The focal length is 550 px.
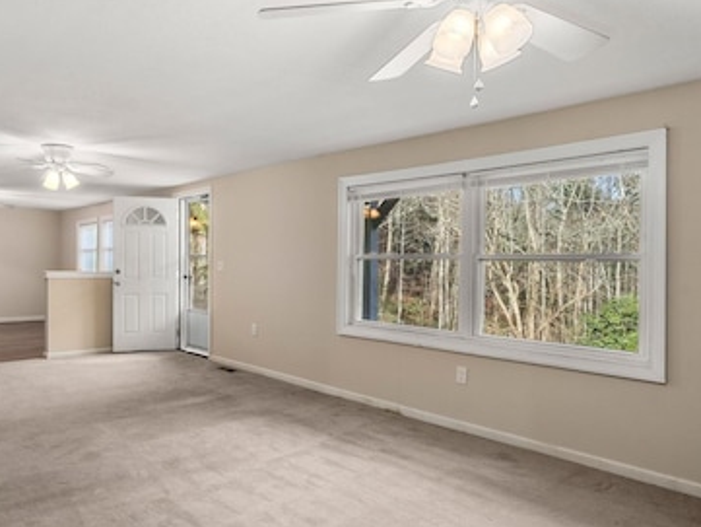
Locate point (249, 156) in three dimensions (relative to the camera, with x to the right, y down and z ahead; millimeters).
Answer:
(-997, -1027, 5158)

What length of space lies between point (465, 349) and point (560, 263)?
0.86 m

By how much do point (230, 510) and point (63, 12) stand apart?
2337 millimetres

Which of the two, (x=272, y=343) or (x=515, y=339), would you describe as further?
(x=272, y=343)

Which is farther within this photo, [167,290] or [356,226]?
[167,290]

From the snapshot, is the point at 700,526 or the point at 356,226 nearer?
the point at 700,526

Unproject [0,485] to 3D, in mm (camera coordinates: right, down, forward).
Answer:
(-1873, 1188, 2667)

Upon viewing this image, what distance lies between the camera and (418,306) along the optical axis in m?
4.59

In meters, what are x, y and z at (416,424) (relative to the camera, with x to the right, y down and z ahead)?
(0.46, 1.20, 4.20)

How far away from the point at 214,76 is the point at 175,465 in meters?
2.23

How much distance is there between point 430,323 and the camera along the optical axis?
449cm

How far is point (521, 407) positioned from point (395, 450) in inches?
35.3

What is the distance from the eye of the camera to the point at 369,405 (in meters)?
4.66

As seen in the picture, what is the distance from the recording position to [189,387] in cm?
499

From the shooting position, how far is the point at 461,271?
13.8ft

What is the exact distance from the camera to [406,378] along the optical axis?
446 cm

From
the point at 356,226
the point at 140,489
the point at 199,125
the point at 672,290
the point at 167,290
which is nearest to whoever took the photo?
the point at 140,489

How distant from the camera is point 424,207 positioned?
14.9 ft

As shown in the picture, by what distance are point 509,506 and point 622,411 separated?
1017 mm

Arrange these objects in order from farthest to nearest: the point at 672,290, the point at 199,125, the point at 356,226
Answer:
the point at 356,226 → the point at 199,125 → the point at 672,290

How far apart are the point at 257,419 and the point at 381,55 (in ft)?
9.05

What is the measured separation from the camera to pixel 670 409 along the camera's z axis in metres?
3.28

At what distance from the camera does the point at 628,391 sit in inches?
134
